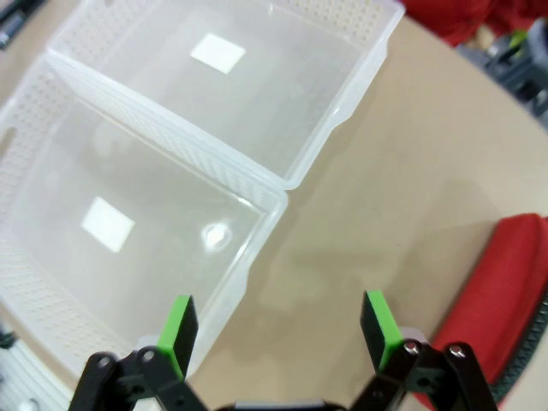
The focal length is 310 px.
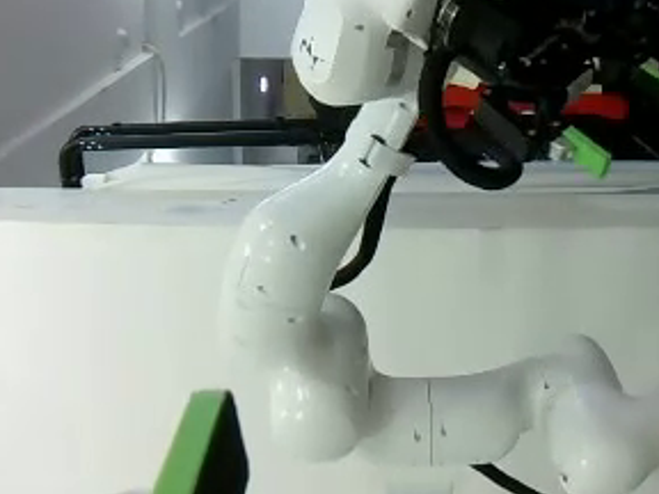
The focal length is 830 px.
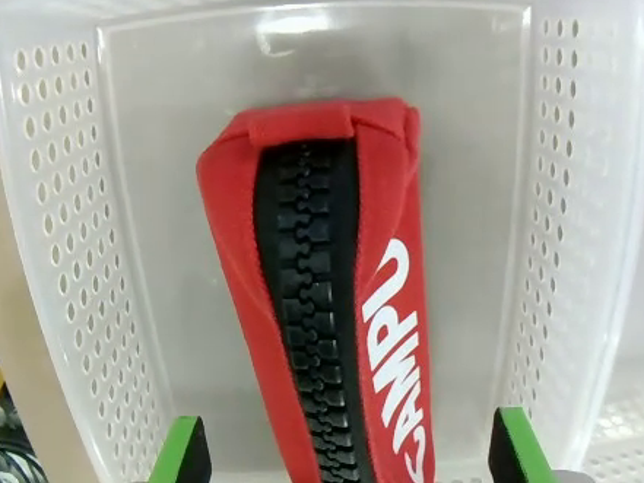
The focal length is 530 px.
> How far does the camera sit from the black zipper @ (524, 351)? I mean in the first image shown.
0.17 m
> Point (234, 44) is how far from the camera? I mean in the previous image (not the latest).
5.75 m
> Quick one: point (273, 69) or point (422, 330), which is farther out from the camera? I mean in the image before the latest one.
point (273, 69)
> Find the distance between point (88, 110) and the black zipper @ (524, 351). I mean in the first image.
0.47 m
